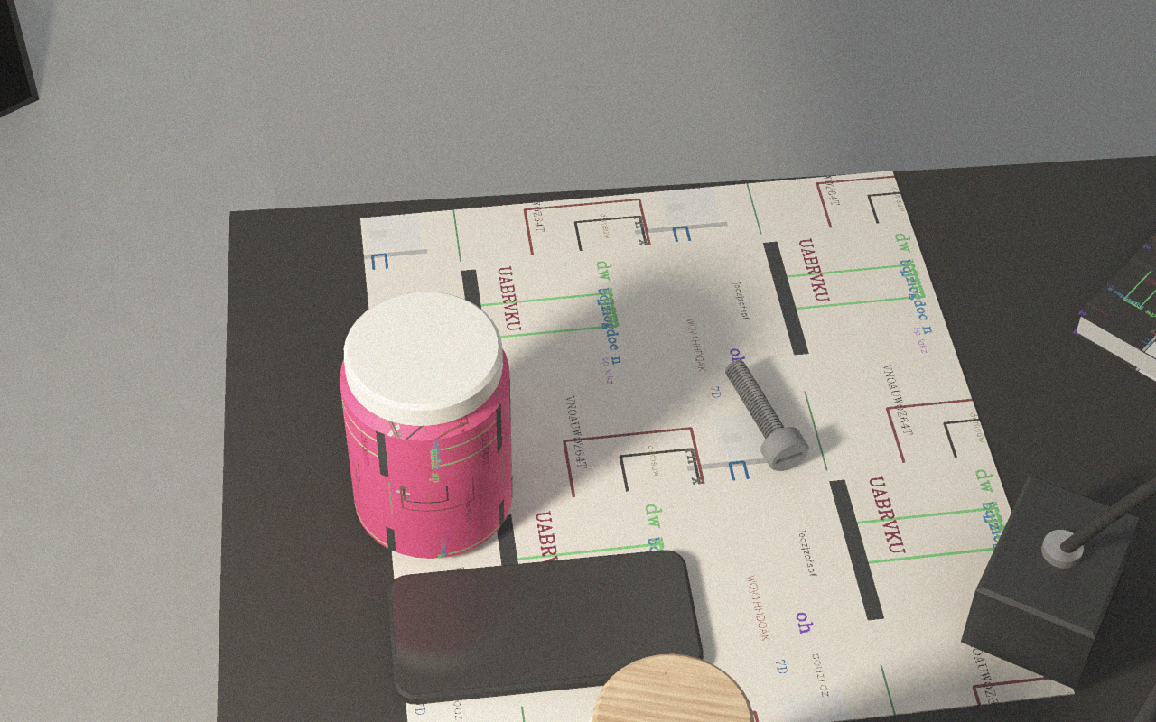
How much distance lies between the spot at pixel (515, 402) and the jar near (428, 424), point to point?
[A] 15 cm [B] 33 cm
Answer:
A
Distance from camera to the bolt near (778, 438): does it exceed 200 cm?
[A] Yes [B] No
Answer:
B
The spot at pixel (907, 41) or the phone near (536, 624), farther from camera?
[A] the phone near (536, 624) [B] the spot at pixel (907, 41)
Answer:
B
